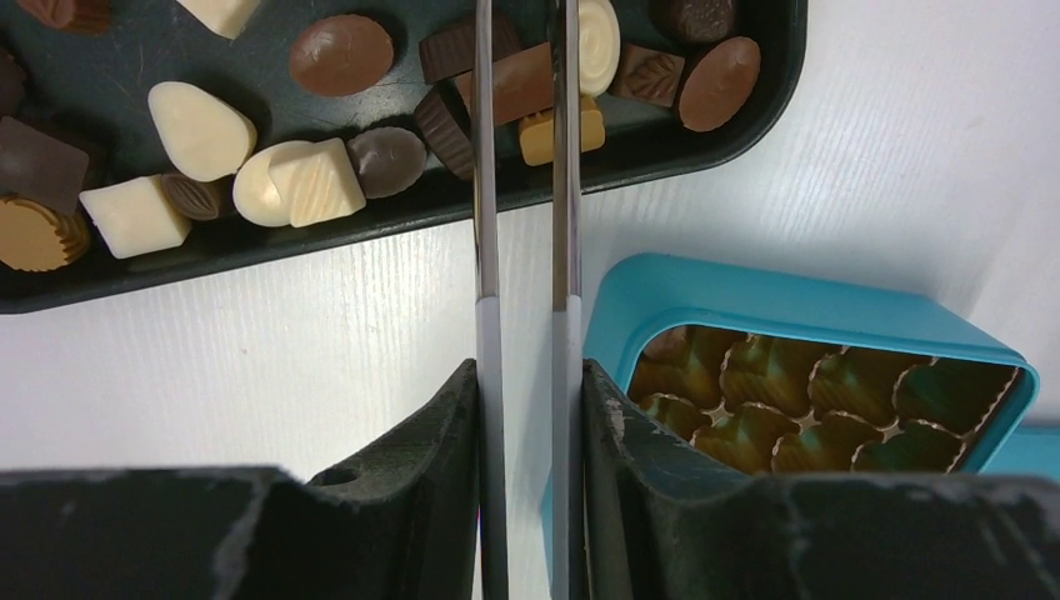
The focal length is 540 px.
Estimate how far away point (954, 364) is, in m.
0.241
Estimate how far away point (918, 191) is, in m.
0.243
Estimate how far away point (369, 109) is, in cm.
20.6
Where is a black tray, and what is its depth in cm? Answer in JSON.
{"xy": [94, 74], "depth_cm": 19.3}
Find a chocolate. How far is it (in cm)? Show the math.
Position in the image: (344, 49)
Edge pixels: (289, 66), (391, 45)
Size in the image = √((391 - 289)² + (66 - 45)²) = 104 px
Physical size ≈ 3.6 cm
Depth = focal length × physical size / size in the image = 540 × 3.6 / 104 = 18.7 cm
